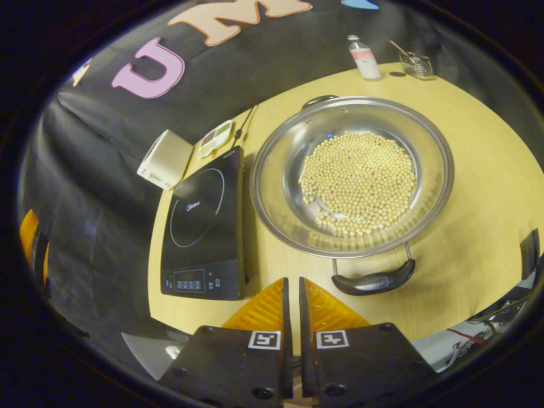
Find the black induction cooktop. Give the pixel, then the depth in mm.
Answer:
[203,224], 343 mm

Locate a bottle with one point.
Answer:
(364, 56)

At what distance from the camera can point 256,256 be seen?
12.12 inches

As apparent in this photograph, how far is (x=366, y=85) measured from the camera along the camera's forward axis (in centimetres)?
34.9

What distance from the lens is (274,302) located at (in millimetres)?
101

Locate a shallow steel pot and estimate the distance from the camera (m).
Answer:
[279,170], 0.302 m

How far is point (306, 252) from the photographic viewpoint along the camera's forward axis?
0.632 feet

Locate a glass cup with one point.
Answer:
(417, 65)

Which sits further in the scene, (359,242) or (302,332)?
(359,242)

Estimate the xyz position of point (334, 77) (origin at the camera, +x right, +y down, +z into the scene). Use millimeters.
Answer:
(194, -489, 446)

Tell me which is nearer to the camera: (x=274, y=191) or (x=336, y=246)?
(x=336, y=246)

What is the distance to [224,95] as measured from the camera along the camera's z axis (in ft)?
1.75

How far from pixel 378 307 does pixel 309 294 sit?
14.6cm

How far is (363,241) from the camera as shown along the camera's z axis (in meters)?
0.19

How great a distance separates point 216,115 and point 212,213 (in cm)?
49.8

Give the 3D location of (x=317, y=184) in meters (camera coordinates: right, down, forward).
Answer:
(0.074, -0.037, 0.290)

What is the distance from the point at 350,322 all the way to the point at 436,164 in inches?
8.78

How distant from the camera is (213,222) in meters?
0.33

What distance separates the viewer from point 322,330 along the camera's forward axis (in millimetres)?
69

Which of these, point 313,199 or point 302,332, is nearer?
point 302,332

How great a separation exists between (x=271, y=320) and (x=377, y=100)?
33.7 cm
